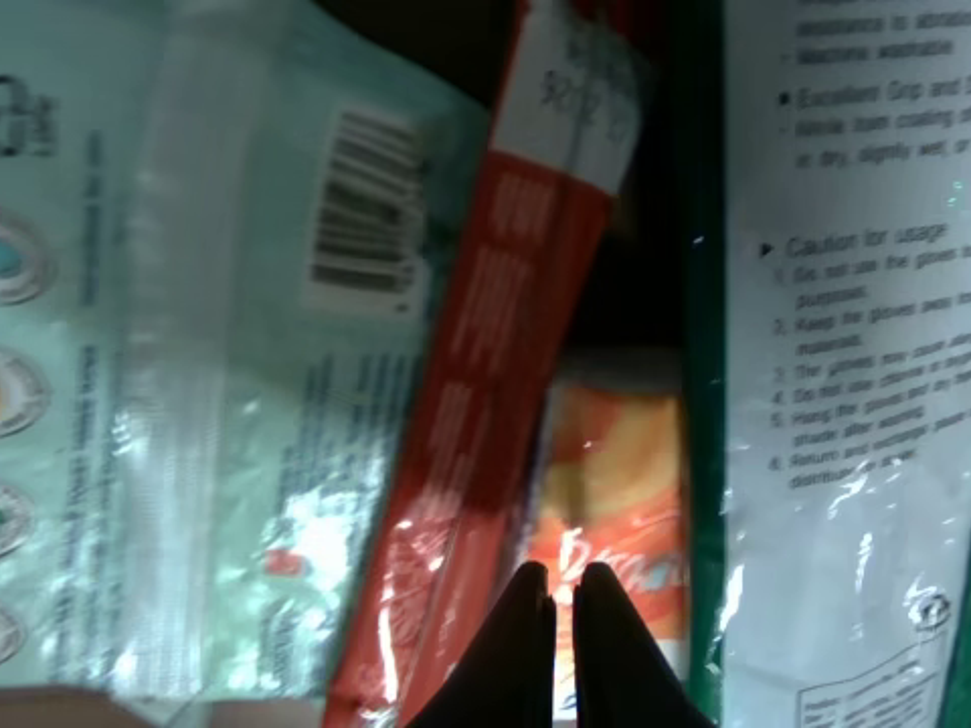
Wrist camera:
**Taking x to grow rightward, would the offset dx = x_centre - x_object for the green packet at pixel (195,164) be negative or positive?**
Positive.

**Which way should the camera turn, right or left, for the green packet at pixel (195,164) to leave the frame before whatever is at the centre of the current view does?**
Right.

